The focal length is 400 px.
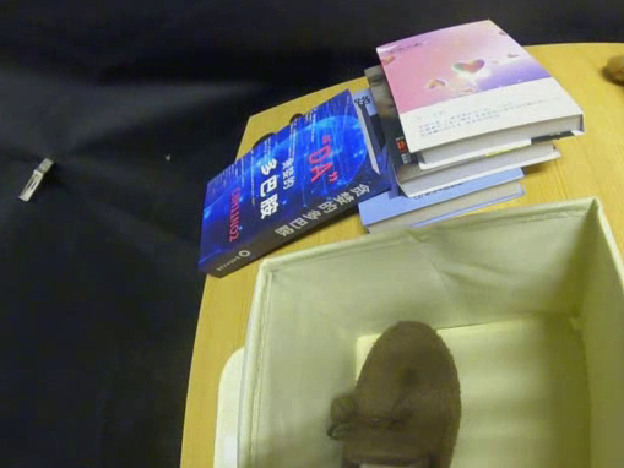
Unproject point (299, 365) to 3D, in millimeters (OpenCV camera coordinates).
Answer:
(-9, 101, 257)

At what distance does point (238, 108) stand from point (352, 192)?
50.4cm

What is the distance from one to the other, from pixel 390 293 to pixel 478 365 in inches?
4.41

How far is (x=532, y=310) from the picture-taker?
0.276m

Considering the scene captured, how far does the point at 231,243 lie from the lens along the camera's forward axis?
1.627 feet

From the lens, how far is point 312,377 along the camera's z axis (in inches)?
10.48

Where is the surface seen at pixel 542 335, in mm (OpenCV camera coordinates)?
(185, 84, 276)

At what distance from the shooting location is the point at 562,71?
44.1cm

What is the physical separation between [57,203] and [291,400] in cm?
80.5

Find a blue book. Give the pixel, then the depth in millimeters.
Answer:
[289,183], 473 millimeters

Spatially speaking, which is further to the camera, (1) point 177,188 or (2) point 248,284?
(1) point 177,188

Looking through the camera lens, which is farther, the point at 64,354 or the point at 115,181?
the point at 115,181

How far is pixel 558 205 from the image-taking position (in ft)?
0.561

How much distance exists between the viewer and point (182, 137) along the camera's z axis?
861 mm

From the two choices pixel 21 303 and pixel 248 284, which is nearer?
pixel 248 284

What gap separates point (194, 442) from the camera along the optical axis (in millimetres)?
438

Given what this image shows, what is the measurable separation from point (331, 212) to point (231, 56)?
46.0 centimetres

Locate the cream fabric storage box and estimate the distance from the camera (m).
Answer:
(612,360), 0.160 m

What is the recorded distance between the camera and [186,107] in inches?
31.03
